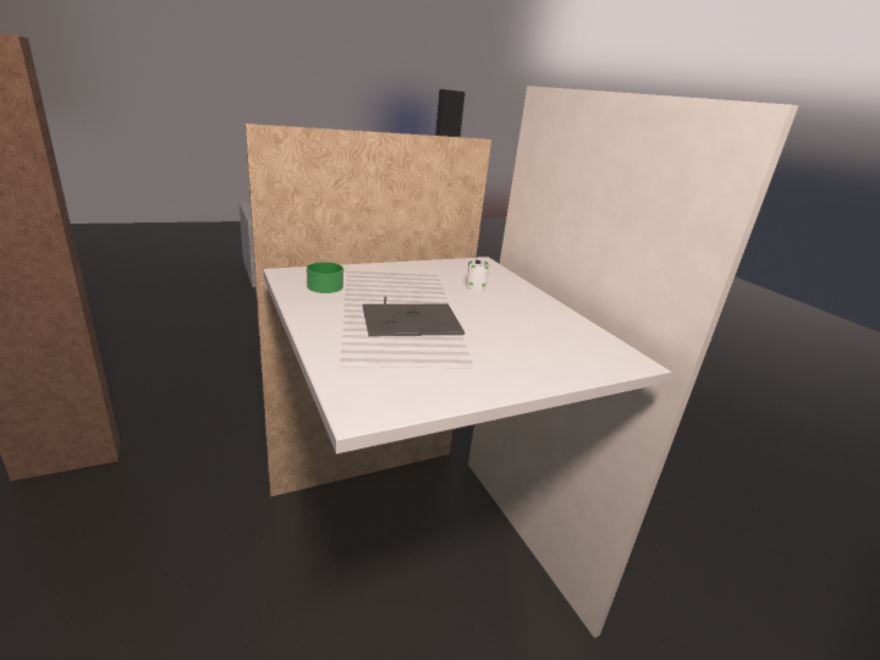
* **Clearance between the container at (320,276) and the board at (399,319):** 10.8 cm
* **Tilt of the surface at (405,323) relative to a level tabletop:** 0°
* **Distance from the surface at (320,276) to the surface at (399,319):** 25.2 cm
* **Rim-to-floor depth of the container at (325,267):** 4.9 cm
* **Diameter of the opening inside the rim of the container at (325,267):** 8.6 cm
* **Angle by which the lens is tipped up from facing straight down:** 64°
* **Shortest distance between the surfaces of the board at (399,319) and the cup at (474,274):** 14.2 cm
